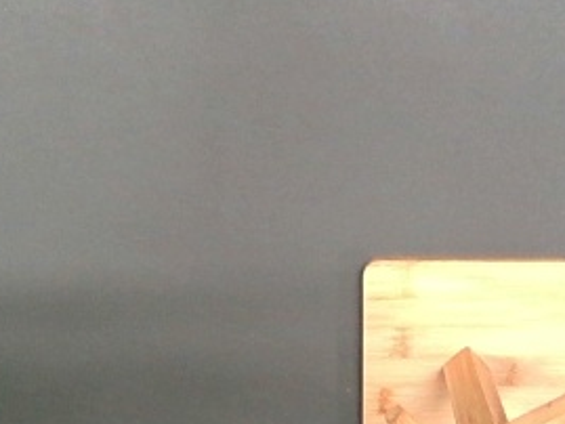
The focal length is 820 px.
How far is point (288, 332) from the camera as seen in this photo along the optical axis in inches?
24.15

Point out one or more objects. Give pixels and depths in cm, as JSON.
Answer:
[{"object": "wooden rack", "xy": [475, 385], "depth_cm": 52.6}]

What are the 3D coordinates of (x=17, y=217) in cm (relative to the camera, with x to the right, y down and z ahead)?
(-19.5, 0.4, 61.7)

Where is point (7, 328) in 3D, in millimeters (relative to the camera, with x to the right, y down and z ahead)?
(-208, 88, 634)

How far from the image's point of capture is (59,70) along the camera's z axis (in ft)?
1.95

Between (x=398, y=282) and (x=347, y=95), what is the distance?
13.9 centimetres

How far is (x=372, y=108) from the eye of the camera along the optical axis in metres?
0.58

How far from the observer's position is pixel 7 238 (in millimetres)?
621

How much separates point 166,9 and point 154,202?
139 mm

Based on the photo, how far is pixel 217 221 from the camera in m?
0.60

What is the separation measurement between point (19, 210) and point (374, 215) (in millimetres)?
262

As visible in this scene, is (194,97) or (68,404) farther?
(68,404)

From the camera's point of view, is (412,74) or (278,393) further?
(278,393)

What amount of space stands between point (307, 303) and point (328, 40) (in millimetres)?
192

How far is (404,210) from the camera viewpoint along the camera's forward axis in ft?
1.93

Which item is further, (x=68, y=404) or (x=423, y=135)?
(x=68, y=404)

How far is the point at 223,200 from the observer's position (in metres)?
0.60

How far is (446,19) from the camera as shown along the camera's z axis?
1.838 ft
